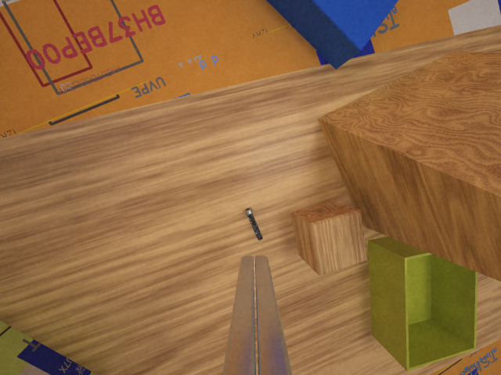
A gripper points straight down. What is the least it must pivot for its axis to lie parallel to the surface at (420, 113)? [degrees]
27

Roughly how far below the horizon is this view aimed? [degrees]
77

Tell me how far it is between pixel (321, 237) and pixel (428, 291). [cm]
13

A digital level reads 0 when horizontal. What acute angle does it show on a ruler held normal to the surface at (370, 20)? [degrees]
90

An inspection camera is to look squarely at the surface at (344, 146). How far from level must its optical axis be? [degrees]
0

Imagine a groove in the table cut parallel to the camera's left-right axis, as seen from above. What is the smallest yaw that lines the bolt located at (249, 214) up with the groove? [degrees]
67

